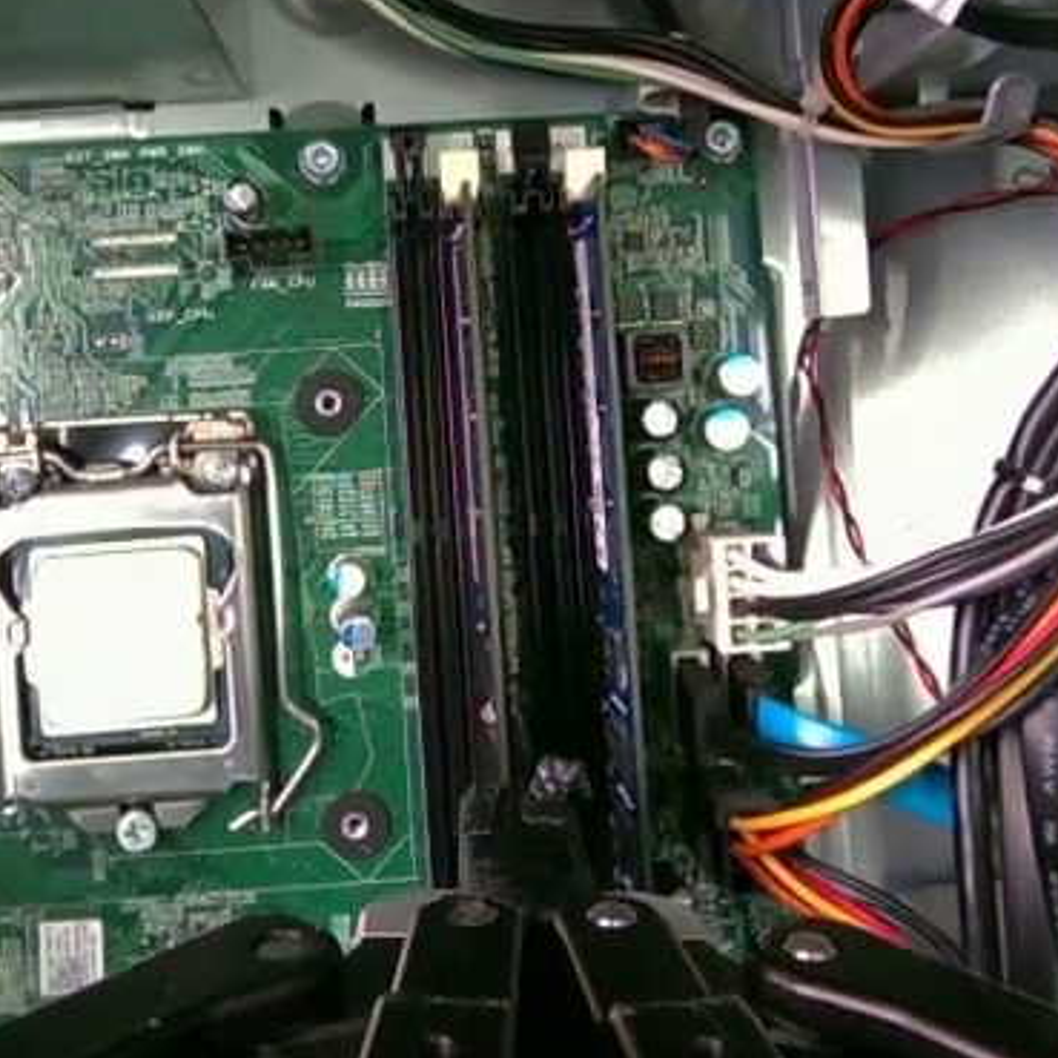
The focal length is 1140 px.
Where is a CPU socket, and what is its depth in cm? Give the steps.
Position in the image: (124, 531)
Opposite edges: (119, 422), (123, 803)
Span in the image = sqrt((123 - 119)^2 + (803 - 422)^2) = 381 px
Physical span ≈ 6.6 cm
Depth = focal length * physical span / span in the image = 1140 * 6.6 / 381 = 19.7 cm
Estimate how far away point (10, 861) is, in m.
0.199
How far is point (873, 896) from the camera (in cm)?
16.8
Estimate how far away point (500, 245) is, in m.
0.200
